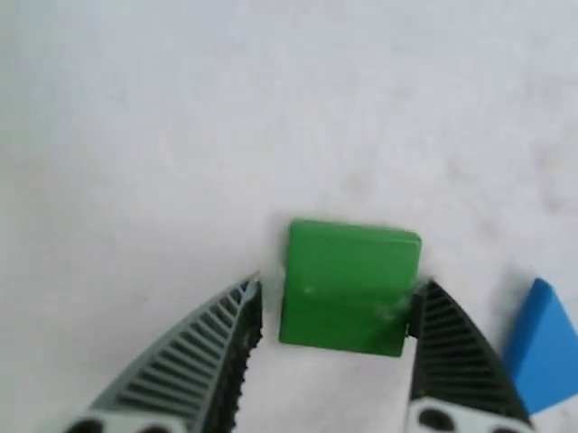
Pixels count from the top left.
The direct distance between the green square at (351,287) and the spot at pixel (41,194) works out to 4 in.
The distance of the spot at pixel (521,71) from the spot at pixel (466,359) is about 3 in.
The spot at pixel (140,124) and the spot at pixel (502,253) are 4 in apart.
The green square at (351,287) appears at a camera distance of 4 in.
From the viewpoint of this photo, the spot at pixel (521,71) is 4 in away.
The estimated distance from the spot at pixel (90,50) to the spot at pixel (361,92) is 3 in.
